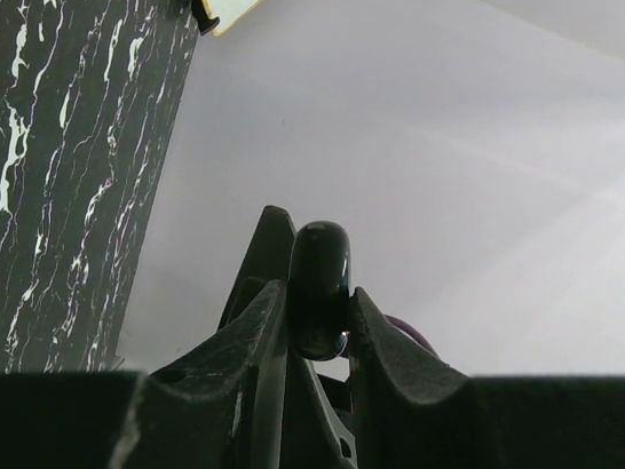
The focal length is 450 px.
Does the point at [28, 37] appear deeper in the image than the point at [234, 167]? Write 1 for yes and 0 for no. 0
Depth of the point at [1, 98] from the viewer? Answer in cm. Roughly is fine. 24 cm
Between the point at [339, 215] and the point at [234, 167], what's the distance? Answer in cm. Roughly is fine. 19 cm
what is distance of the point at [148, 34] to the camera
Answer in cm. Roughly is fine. 45 cm
